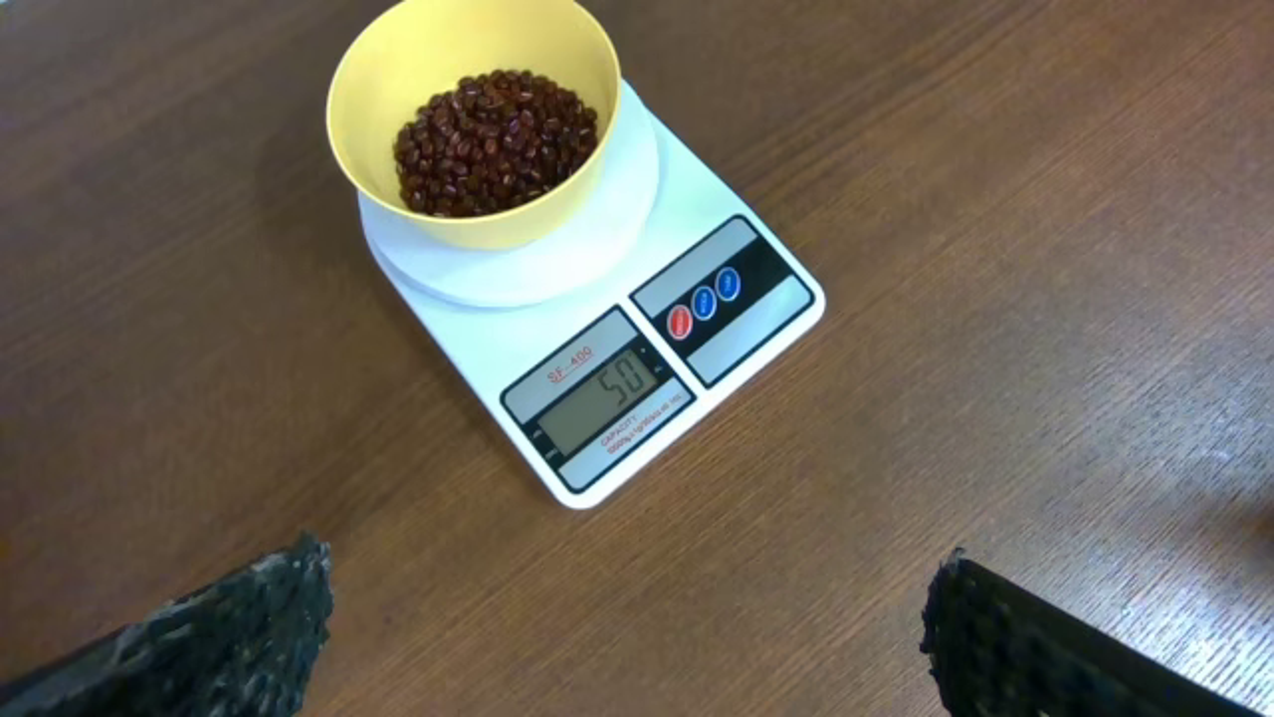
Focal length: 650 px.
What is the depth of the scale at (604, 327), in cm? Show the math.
Physical size ≈ 15.2 cm
Opposite edges: (457, 368), (707, 167)
Size in the image = √((707 − 457)² + (368 − 167)²) = 321 px
Distance = focal length × physical size ÷ size in the image = 650 × 15.2 ÷ 321 = 30.8 cm
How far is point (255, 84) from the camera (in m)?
0.375
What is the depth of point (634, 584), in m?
0.276
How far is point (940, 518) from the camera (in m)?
0.279
